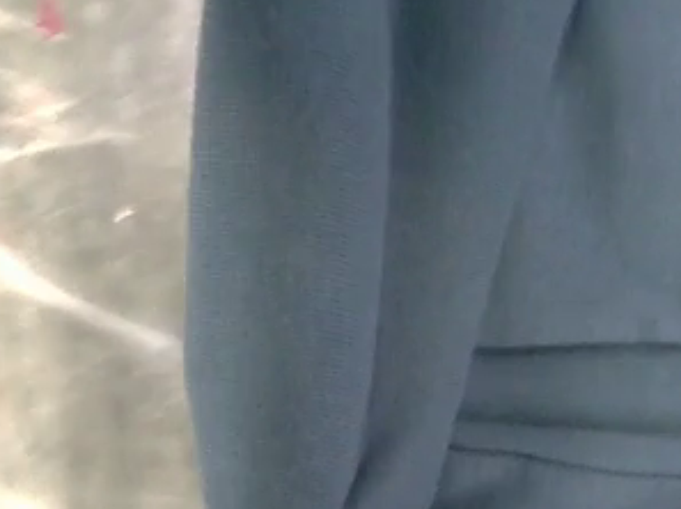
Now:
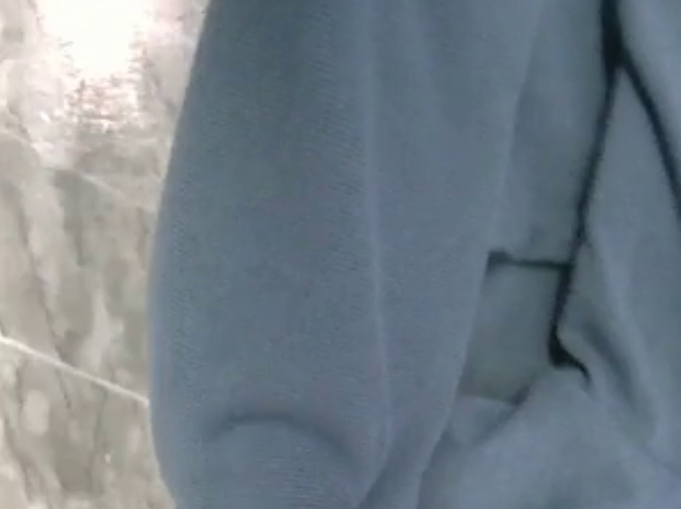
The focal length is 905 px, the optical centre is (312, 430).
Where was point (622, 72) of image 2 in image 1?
moved
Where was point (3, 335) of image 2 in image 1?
hidden
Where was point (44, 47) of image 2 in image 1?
hidden
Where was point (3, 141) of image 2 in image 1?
hidden
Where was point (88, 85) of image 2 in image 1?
hidden
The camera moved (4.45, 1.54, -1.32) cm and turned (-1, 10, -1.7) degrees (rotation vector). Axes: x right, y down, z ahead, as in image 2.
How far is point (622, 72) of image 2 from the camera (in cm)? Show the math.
In image 1: it moved, so can't triangulate
Estimated depth ≈ 17.6 cm
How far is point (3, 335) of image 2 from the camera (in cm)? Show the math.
In image 1: hidden, so can't triangulate
Estimated depth ≈ 20.2 cm
